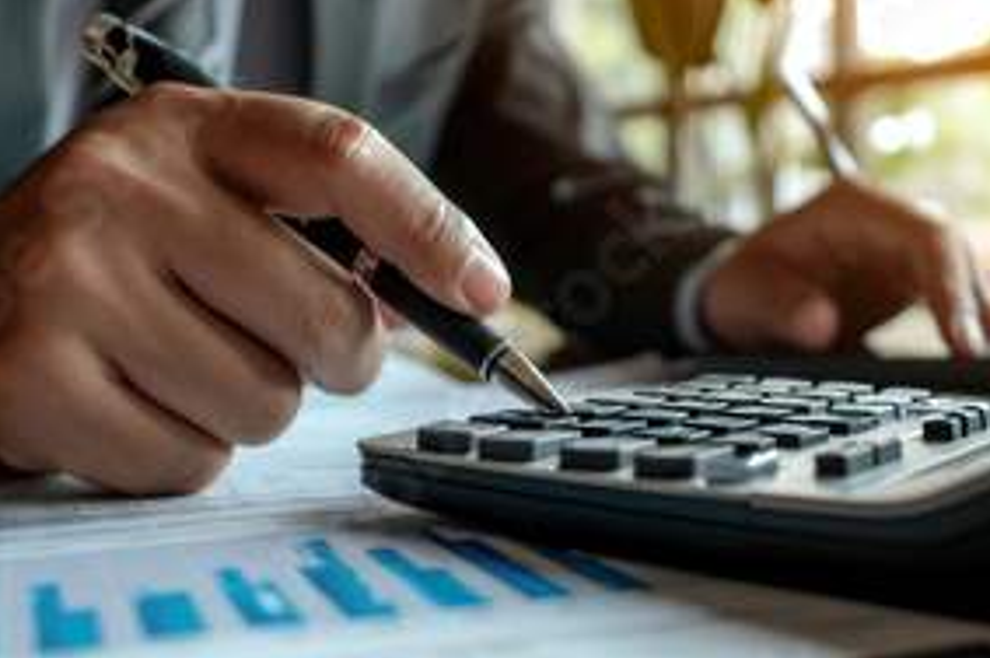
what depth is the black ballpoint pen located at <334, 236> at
Around 32.3 cm.
